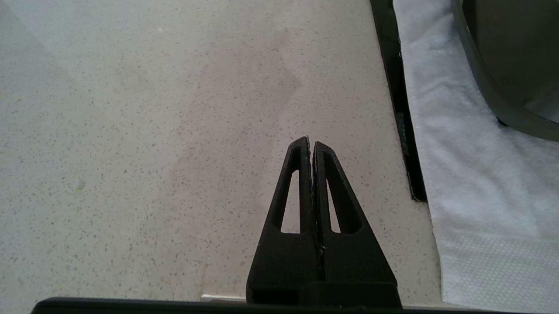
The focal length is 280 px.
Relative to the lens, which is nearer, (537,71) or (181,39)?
(537,71)

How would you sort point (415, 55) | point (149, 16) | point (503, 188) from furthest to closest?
point (149, 16)
point (415, 55)
point (503, 188)

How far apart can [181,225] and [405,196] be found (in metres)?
0.250

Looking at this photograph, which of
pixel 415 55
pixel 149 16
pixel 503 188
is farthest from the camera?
pixel 149 16

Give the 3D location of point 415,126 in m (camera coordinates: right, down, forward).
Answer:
(0.174, -0.045, 0.365)

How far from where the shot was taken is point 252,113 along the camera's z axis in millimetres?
395

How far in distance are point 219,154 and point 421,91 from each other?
11.35 inches

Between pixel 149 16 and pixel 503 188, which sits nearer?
pixel 503 188

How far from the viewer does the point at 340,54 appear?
451 millimetres

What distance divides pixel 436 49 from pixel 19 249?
59.2 centimetres

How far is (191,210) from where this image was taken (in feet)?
1.055

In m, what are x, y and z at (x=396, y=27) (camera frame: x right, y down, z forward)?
(0.196, -0.226, 0.477)

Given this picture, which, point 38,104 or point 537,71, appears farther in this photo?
point 38,104

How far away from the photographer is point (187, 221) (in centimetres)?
31.5

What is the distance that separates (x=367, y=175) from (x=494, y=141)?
163 mm

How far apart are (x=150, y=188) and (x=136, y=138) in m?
0.085

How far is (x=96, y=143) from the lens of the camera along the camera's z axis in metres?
0.383

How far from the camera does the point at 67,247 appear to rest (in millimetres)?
307

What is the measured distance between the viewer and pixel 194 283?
0.281 meters

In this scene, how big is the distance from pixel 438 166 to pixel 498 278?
0.412ft

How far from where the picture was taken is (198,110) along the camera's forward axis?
404 millimetres

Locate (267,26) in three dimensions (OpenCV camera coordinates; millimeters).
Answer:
(-23, -239, 502)

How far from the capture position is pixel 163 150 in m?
0.369
